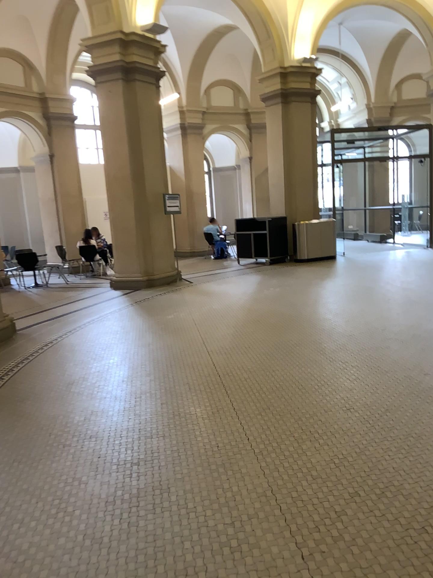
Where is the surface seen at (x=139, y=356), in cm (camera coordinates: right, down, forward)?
(-77, 69, 475)

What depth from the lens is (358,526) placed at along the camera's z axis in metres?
2.09

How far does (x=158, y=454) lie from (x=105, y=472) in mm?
317

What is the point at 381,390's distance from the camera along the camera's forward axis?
354 cm

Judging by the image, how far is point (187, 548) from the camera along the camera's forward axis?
203cm

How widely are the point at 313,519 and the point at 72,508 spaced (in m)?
1.17

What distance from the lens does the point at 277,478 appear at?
2.49 metres

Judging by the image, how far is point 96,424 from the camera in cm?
331

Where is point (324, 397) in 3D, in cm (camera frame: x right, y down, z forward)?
(78, 80, 348)

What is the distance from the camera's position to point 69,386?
4.10 m

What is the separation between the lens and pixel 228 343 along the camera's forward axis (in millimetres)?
4984

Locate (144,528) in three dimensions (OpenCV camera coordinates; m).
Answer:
(-0.33, 1.09, 2.18)

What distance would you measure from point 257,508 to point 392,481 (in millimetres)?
706

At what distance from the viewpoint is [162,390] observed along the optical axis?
3.84 metres

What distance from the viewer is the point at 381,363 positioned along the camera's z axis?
4.13 metres

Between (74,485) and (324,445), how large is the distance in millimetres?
1420
